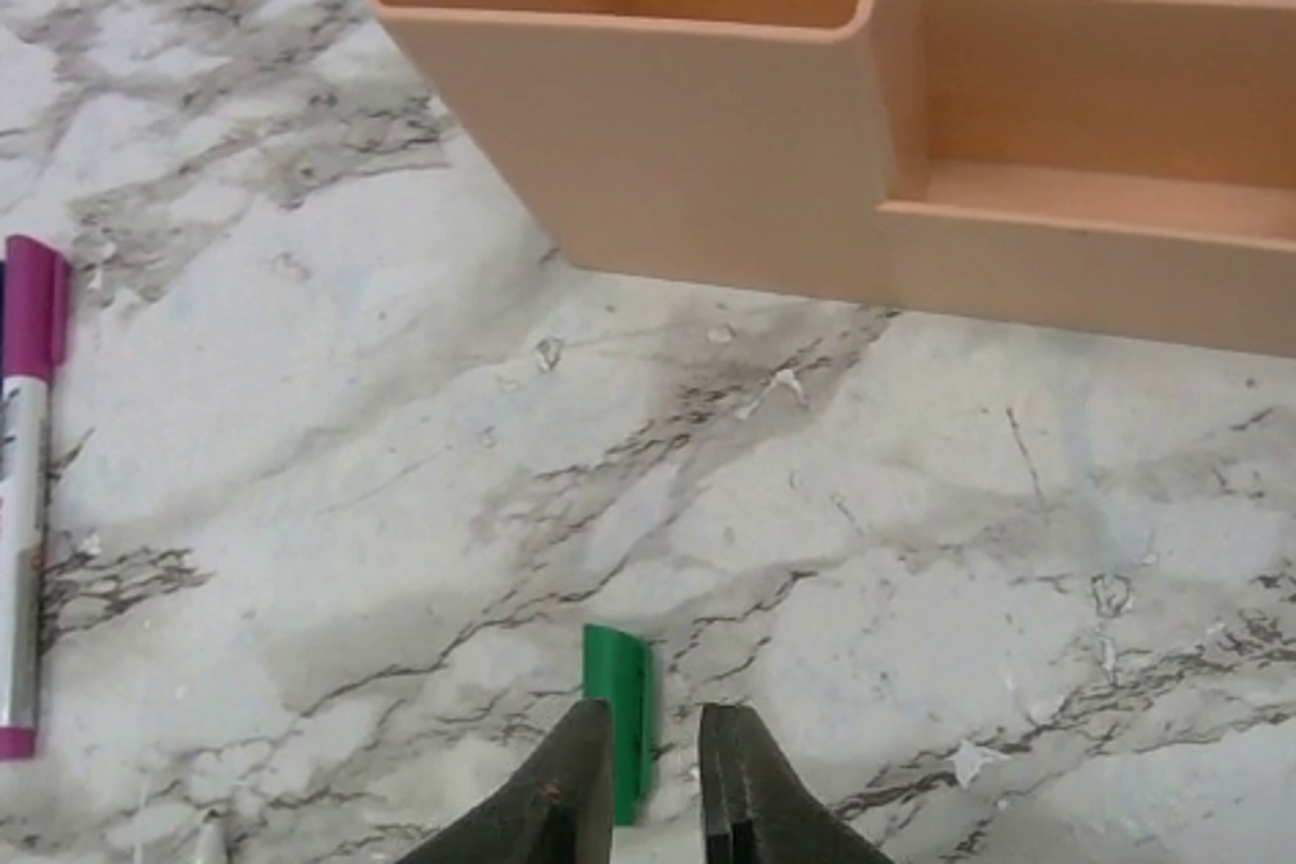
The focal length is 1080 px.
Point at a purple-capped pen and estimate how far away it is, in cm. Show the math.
Position in the image: (36, 274)
Opposite edges: (11, 759), (38, 243)
Size in the image = sqrt((38 - 11)^2 + (759 - 243)^2) = 517 px
Real size ≈ 13.9 cm
Distance from the camera = focal length * real size / size in the image = 1080 * 13.9 / 517 = 29.0 cm
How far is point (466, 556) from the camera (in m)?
0.25
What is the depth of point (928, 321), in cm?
23.3
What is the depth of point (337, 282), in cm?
27.2
